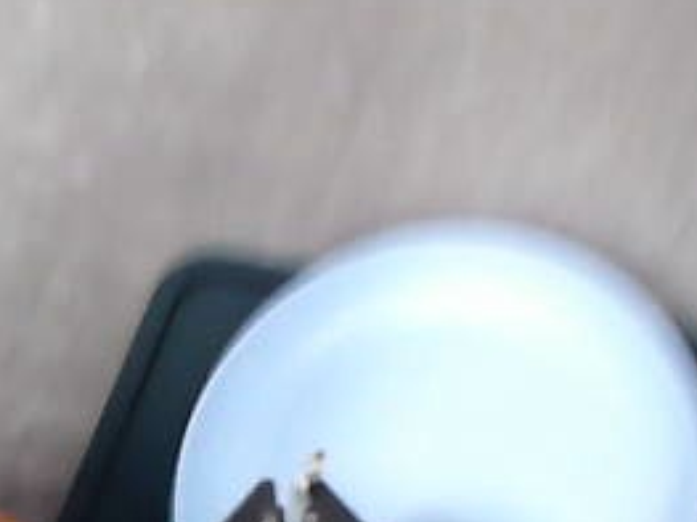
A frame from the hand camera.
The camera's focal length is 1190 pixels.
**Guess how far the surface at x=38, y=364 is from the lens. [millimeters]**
543mm

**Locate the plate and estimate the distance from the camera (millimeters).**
x=483, y=380, 466mm

